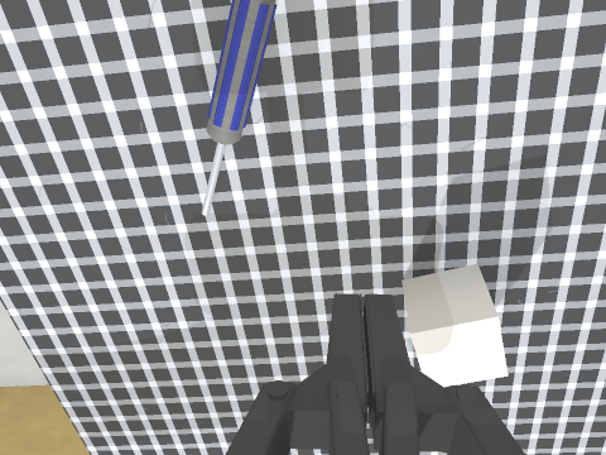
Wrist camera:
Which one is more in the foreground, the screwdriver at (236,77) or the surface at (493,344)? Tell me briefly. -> Going with the screwdriver at (236,77).
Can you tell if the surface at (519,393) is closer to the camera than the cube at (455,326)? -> no
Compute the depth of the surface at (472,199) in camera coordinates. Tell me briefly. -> Around 270 millimetres.
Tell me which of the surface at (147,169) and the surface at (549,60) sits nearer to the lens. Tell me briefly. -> The nearer one is the surface at (549,60).
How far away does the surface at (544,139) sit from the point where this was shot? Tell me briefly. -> 249 millimetres or so.
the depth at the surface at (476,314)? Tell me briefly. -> I'd estimate 259 millimetres.
